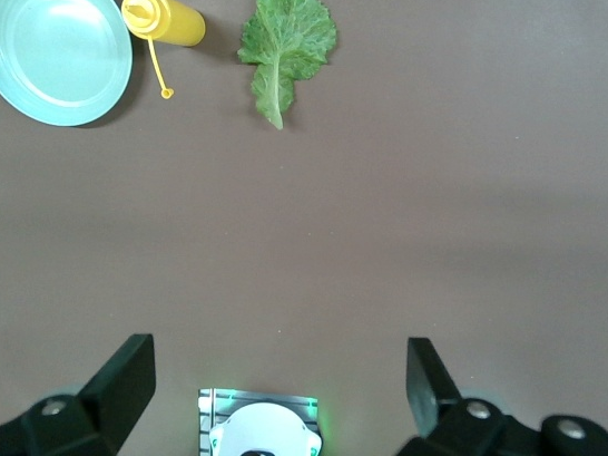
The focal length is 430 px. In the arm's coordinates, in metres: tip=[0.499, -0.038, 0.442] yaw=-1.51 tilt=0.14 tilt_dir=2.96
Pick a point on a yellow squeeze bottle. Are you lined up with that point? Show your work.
Yellow squeeze bottle: at (153, 16)
Going straight down, the gripper lands at: (313, 152)
Error right in the picture: about -0.148 m
Error up in the picture: about 0.158 m
Picture right, in the arm's axes = (cos(yaw), sin(yaw)) = (cos(-1.51), sin(-1.51)) = (0.061, -0.998)
Picture up, in the arm's axes = (-sin(yaw), cos(yaw)) = (0.998, 0.061)
Move = error right * picture right + error up * picture up = -0.148 * (0.061, -0.998) + 0.158 * (0.998, 0.061) = (0.149, 0.157) m
Target = tip + move = (0.499, -0.038) + (0.149, 0.157) = (0.648, 0.119) m
Distance to move = sqrt(0.149^2 + 0.157^2) = 0.216 m
Lined up (within 0.02 m)? 0.216 >= 0.02, so no
